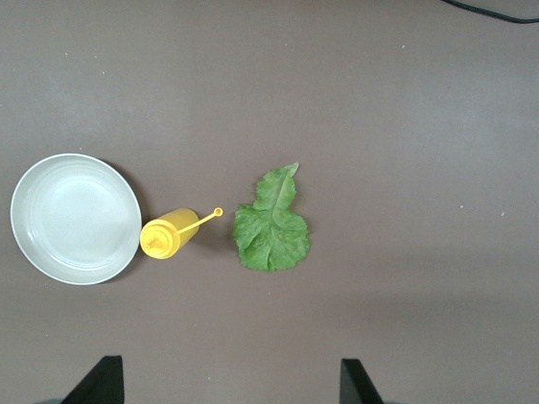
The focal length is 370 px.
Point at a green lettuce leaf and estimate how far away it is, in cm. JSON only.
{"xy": [270, 234], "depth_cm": 55.7}
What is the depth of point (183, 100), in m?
0.54
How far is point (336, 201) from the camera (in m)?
0.56
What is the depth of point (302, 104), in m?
0.54
